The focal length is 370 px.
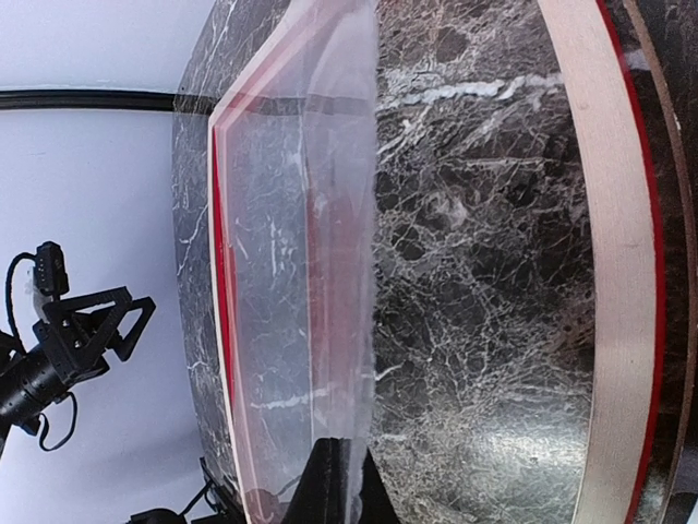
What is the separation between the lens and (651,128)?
70 millimetres

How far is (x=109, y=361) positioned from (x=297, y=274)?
0.526 m

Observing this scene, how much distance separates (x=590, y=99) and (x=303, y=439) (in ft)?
0.813

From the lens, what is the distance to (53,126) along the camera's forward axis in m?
0.553

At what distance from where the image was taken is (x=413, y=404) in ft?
0.508

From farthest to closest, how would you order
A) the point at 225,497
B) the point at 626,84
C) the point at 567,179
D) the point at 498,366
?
the point at 225,497
the point at 498,366
the point at 567,179
the point at 626,84

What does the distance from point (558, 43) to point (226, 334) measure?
1.091ft

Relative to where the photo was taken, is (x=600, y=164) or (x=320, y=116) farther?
(x=320, y=116)

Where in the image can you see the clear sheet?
(295, 273)

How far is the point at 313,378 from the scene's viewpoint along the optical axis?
0.219 meters

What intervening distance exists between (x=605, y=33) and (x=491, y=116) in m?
0.051

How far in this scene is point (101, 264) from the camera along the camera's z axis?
581 mm

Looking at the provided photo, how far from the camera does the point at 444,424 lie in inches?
5.54

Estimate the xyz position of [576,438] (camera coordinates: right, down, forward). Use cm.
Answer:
(7.5, 5.5, 9.2)

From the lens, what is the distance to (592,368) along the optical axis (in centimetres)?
9.1

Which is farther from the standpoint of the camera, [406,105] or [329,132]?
[329,132]

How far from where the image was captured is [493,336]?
121mm

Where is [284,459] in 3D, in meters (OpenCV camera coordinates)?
(-0.044, 0.157, 0.270)
